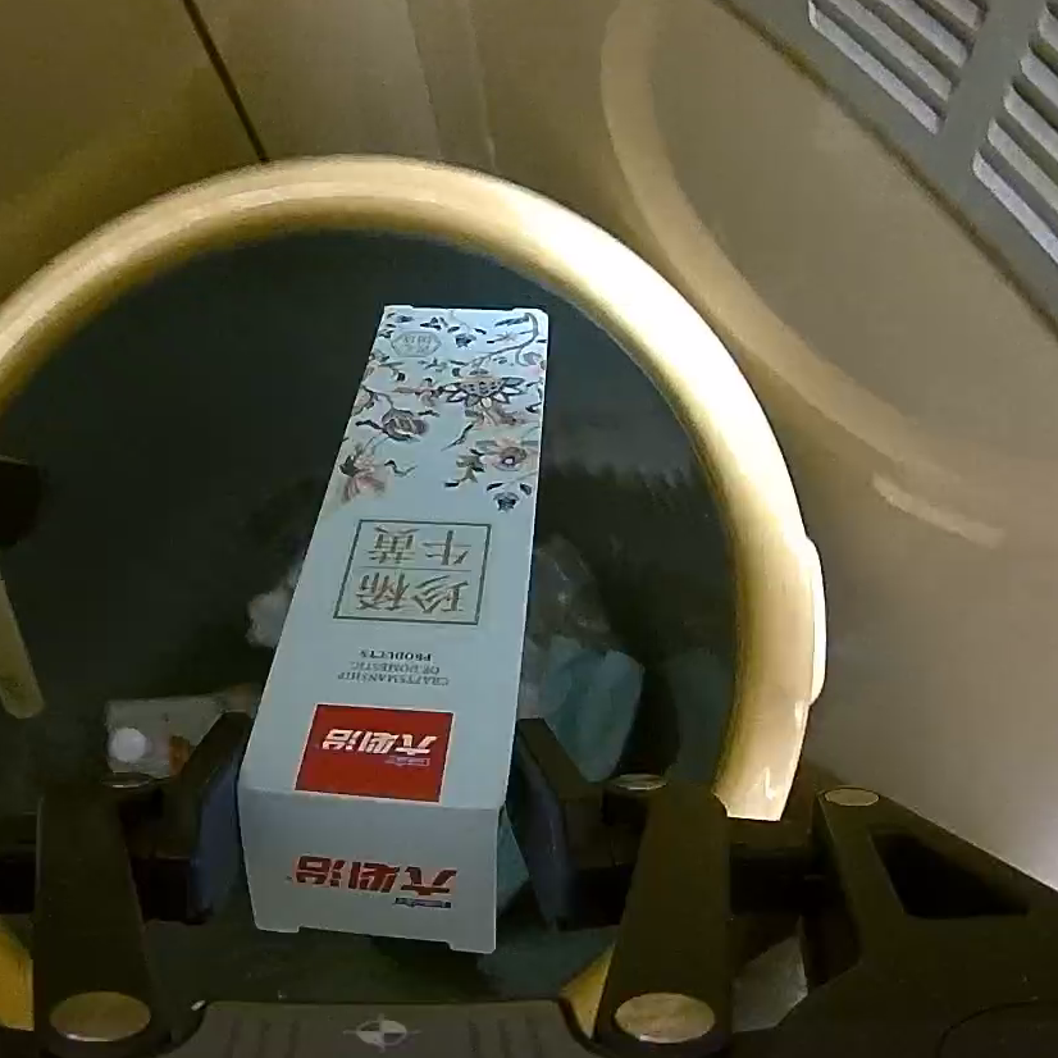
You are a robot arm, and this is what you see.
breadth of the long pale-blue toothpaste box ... 1.4 inches
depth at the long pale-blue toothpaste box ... 5.7 inches
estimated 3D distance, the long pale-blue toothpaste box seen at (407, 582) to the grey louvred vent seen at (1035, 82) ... 4.4 inches
